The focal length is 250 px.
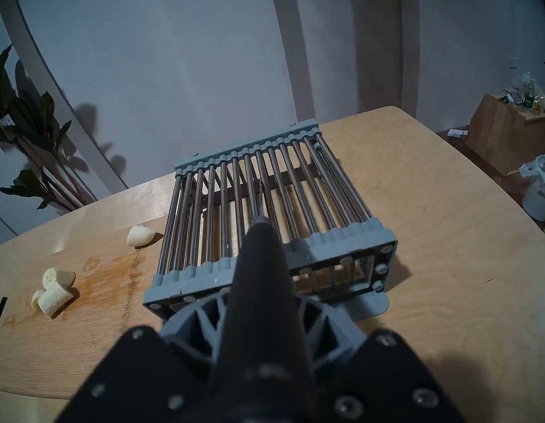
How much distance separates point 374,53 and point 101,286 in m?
1.806

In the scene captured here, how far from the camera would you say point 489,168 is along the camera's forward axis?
1302mm

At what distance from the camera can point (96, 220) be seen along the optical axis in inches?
18.30

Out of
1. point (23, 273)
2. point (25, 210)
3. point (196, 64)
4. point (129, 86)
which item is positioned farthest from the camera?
point (25, 210)

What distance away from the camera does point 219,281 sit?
0.178 m

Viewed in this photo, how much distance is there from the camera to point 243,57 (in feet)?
3.918

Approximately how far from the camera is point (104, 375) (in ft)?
0.181

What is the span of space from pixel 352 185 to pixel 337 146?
24.1 cm

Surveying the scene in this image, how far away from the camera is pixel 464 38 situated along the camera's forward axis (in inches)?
48.77

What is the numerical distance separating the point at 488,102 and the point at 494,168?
15.05 inches

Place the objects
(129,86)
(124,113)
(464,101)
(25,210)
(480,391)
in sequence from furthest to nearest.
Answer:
(25,210) → (464,101) → (124,113) → (129,86) → (480,391)

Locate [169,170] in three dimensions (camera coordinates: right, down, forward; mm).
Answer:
(-738, -300, 1715)

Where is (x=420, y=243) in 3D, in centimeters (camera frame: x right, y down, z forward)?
(17.1, 3.6, 27.3)

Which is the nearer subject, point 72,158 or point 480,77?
point 72,158

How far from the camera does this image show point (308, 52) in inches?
54.90

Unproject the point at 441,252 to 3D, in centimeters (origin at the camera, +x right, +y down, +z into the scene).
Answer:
(18.8, 4.5, 25.8)

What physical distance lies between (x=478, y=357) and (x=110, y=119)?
1.856 metres

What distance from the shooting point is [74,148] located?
1286 millimetres

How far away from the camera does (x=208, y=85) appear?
1256 mm

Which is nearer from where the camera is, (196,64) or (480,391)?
(480,391)

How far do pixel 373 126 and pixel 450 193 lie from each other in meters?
0.212

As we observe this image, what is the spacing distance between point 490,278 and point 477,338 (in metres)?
0.069
